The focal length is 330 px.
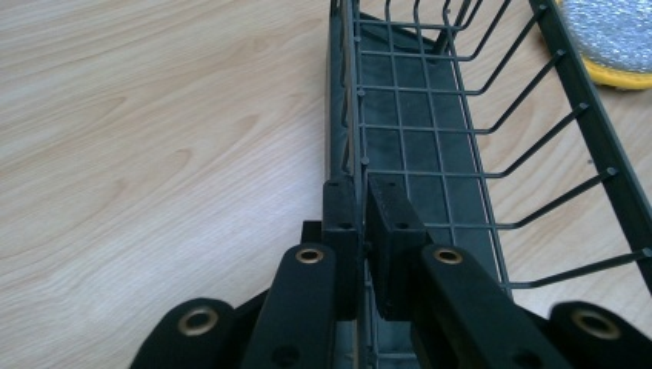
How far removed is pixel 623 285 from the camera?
0.645 feet

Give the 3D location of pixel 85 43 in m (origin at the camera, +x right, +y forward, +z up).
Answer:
(-0.179, 0.247, 0.105)

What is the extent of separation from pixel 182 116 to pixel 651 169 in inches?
13.05

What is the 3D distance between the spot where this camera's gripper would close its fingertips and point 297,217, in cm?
9.4

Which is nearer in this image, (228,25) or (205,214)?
(205,214)

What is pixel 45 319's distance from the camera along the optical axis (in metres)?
0.166

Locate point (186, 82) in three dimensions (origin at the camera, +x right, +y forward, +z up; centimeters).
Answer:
(-9.9, 23.9, 7.3)

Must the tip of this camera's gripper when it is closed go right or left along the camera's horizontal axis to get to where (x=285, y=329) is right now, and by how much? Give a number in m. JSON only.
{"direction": "left", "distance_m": 0.017}

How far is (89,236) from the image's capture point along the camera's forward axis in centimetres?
18.6

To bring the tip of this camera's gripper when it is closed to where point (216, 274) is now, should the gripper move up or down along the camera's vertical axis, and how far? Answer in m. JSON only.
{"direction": "down", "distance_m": 0.043}

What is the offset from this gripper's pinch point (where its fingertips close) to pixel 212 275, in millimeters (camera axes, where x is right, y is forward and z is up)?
(-72, 70, -44)

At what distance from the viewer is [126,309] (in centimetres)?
17.1

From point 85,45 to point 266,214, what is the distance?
194 millimetres

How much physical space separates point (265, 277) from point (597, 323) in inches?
6.07

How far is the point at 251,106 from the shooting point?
0.234 meters

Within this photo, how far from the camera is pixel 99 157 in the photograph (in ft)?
0.679

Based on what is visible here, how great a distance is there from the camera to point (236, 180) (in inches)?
8.19

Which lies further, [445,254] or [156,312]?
[156,312]

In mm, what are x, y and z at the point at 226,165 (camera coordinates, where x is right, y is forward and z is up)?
(-62, 212, 12)

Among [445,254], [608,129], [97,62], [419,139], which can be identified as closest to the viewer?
[445,254]

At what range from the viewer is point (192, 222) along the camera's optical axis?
7.65 inches

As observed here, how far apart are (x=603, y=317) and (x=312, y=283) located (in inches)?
1.97

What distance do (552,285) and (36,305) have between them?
282 millimetres

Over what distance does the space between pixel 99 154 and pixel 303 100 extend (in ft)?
0.451

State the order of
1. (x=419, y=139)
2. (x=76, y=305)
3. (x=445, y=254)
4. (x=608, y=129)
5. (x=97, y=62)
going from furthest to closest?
(x=97, y=62) > (x=419, y=139) > (x=76, y=305) > (x=608, y=129) > (x=445, y=254)

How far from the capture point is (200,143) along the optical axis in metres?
0.218
